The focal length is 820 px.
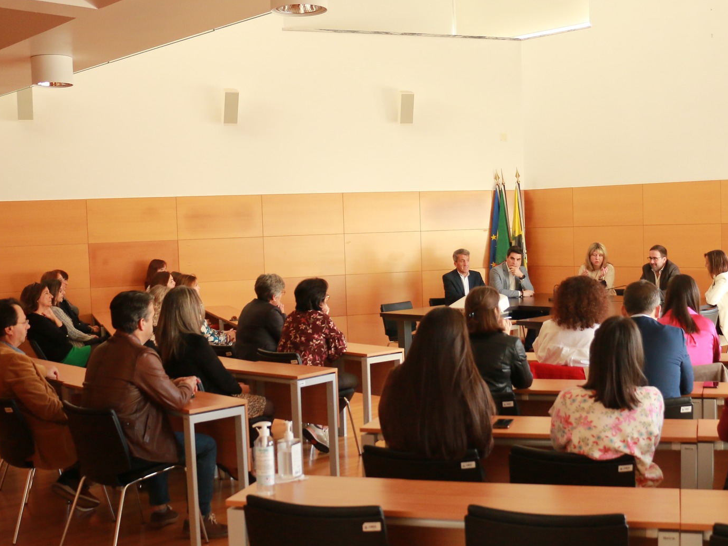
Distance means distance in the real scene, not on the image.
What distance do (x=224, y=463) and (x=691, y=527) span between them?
132 inches

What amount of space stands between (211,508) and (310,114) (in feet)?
21.0

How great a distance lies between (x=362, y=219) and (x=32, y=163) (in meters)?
3.85

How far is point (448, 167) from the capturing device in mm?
10892

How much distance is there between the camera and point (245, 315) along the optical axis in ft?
21.2

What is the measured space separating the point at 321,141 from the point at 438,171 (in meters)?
1.62

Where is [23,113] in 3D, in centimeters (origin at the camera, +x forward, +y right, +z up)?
(918, -365, 172)

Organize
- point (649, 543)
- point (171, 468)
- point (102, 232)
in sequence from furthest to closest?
point (102, 232), point (171, 468), point (649, 543)

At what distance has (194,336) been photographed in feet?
16.4

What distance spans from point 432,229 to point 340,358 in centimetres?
466

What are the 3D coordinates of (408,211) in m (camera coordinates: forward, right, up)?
(10.73, 0.58, 0.81)

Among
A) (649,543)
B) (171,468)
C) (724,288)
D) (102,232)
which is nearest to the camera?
(649,543)

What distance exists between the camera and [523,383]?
14.5ft

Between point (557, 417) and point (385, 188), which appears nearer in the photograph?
point (557, 417)

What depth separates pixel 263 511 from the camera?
2.56m

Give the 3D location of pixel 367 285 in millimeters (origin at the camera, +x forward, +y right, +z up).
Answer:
(10614, 45, -158)

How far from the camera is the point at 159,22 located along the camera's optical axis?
3678 mm

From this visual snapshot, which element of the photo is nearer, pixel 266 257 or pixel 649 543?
pixel 649 543

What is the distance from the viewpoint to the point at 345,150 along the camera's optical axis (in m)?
10.5

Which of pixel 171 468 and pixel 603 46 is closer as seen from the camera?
pixel 171 468

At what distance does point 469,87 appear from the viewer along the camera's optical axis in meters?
11.0

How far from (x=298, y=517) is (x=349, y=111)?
27.6ft

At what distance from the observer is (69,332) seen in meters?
7.77
